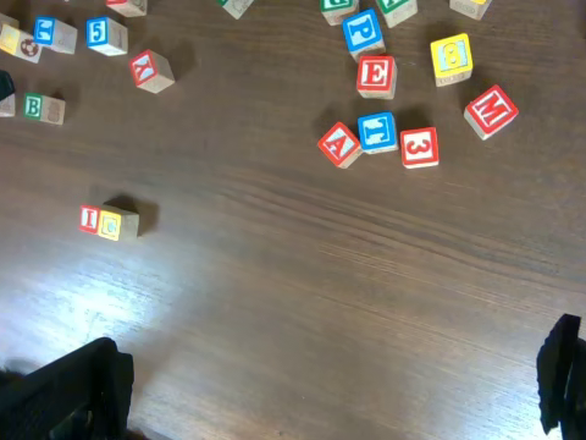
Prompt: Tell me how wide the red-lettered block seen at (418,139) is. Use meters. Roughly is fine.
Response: Around 0.03 m

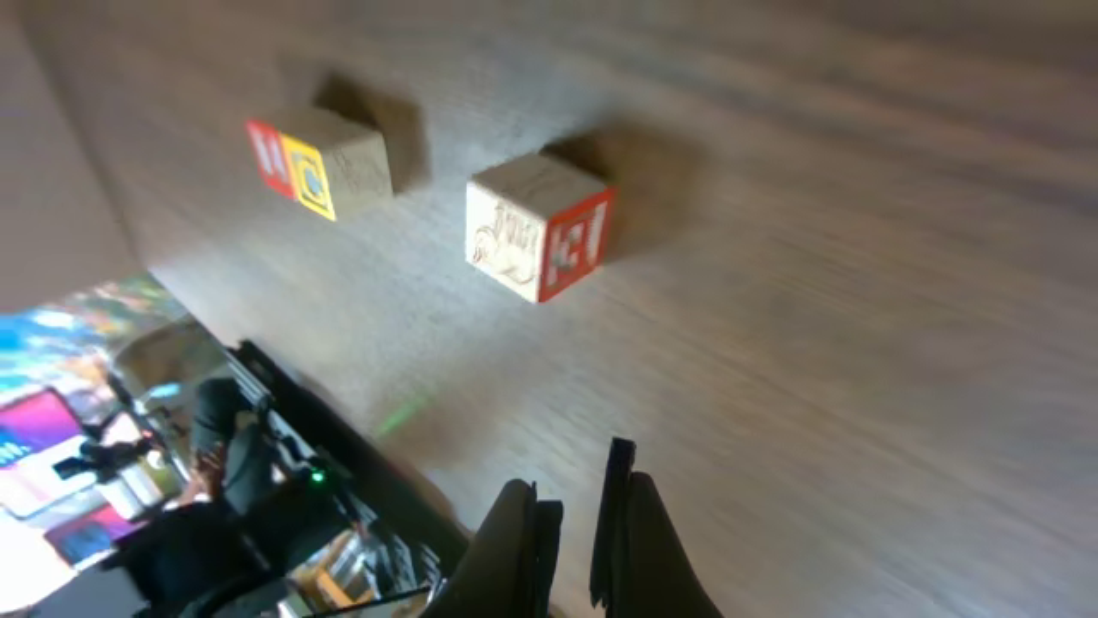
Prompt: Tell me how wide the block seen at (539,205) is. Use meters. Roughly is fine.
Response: Around 0.05 m

